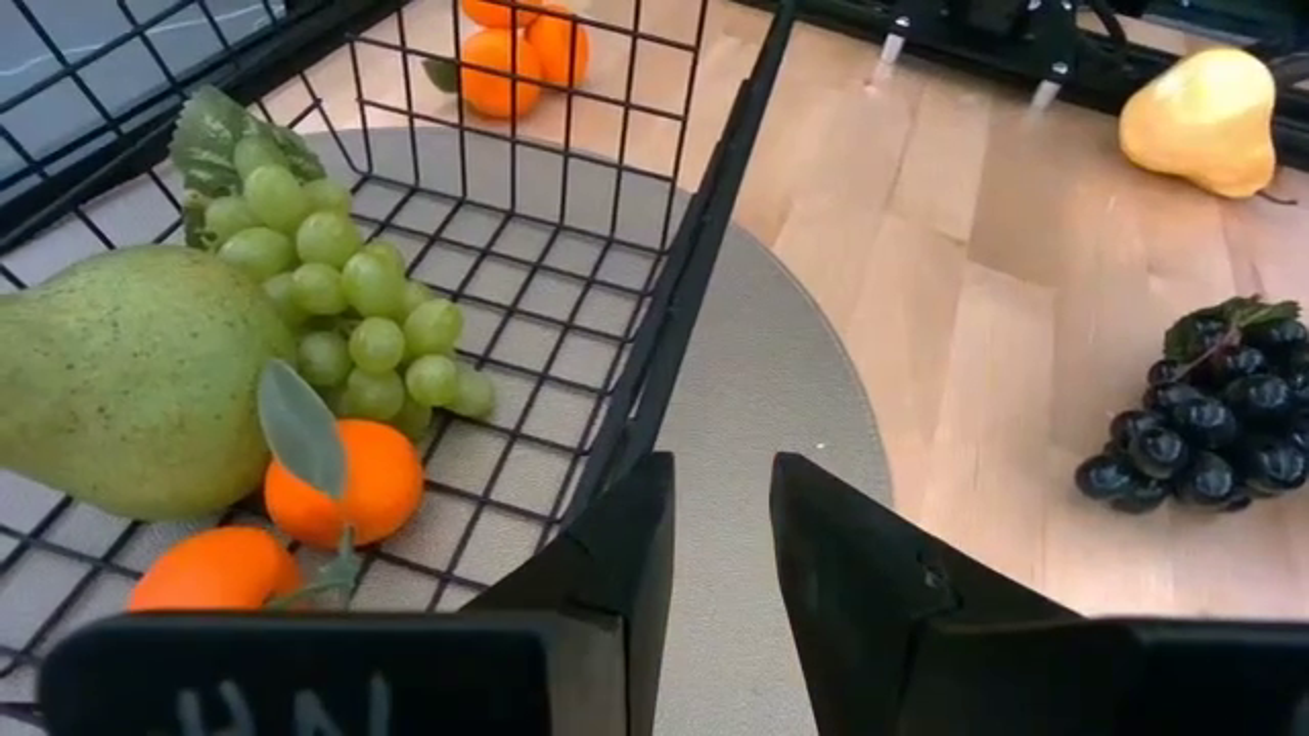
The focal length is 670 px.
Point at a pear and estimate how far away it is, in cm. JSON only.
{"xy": [144, 338], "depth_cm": 17.3}
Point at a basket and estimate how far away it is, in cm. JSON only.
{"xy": [534, 211], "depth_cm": 35.9}
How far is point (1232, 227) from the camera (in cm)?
41.6
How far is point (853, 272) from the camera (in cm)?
35.4
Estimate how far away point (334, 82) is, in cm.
39.9
